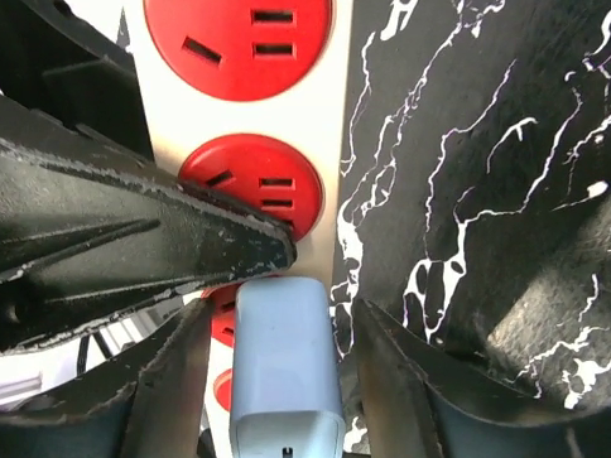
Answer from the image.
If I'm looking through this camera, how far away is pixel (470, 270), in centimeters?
22.6 cm
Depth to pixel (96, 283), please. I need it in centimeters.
12.9 cm
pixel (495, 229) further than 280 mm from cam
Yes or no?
No
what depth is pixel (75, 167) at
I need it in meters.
0.103 m
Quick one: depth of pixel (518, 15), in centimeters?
20.5 cm
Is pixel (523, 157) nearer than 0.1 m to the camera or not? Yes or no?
No
